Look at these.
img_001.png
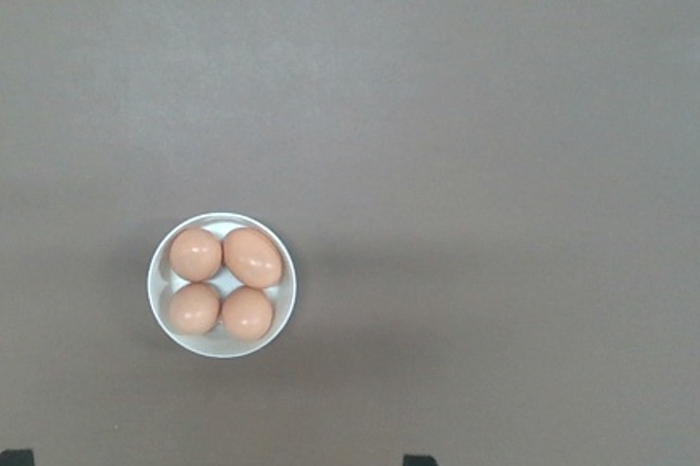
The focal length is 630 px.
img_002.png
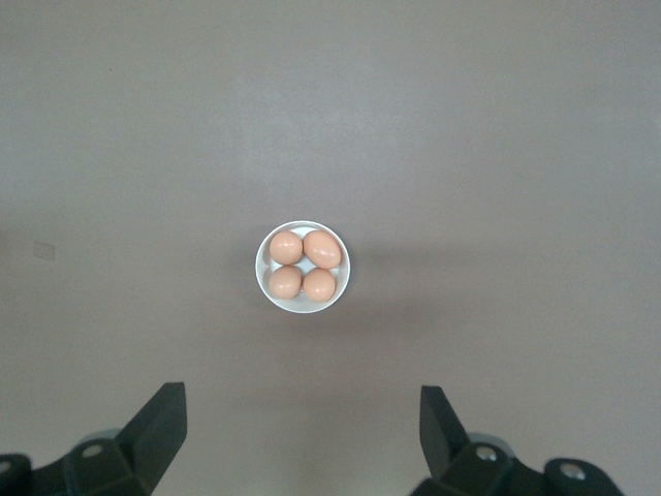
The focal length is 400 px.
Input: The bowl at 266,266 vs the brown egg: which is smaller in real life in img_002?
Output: the brown egg
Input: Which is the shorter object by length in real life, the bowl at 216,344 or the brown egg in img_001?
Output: the brown egg
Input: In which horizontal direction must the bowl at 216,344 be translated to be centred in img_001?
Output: right
